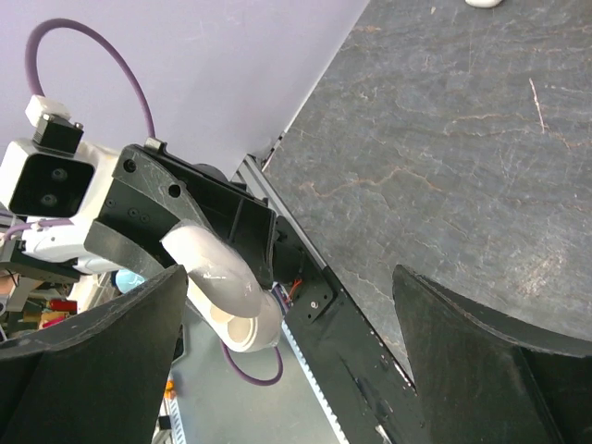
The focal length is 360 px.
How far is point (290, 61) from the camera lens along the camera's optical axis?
2.326ft

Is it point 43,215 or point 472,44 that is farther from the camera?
point 472,44

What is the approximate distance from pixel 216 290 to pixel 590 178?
1.193 ft

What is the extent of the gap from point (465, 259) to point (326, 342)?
222mm

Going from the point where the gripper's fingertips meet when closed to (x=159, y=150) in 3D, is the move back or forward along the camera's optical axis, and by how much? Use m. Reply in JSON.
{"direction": "forward", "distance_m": 0.082}

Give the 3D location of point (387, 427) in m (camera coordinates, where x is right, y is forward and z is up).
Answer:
(0.106, 0.410, -0.235)

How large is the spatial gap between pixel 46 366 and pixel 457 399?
0.302 feet

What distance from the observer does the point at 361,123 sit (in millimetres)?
565

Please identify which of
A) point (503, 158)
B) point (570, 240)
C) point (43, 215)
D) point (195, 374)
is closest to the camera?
point (43, 215)

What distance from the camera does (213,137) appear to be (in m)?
0.738

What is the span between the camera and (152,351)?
111 millimetres

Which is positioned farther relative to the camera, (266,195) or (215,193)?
(266,195)

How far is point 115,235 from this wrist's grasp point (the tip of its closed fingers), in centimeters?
12.8

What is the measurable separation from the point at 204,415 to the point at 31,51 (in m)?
0.634

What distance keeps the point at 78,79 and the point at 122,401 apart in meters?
0.636

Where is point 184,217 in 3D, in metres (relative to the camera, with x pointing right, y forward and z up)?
(-0.061, 0.202, 0.003)

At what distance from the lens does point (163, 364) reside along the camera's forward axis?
0.121 m

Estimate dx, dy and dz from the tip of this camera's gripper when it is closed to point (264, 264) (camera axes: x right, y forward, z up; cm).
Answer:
(-1.4, 4.4, -0.1)

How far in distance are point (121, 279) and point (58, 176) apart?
746 millimetres

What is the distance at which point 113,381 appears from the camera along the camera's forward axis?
0.286 ft

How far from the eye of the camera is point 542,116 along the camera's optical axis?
37.4 centimetres

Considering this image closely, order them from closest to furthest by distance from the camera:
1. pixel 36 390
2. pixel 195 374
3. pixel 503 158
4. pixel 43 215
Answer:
pixel 36 390 < pixel 43 215 < pixel 503 158 < pixel 195 374

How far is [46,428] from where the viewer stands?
6.6 cm

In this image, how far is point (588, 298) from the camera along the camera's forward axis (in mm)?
311

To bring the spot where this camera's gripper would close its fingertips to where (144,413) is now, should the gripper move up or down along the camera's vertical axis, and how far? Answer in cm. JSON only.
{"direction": "down", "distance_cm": 3.5}

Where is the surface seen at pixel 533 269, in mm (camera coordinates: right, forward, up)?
(231, 346, -45)

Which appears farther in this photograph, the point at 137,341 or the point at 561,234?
the point at 561,234
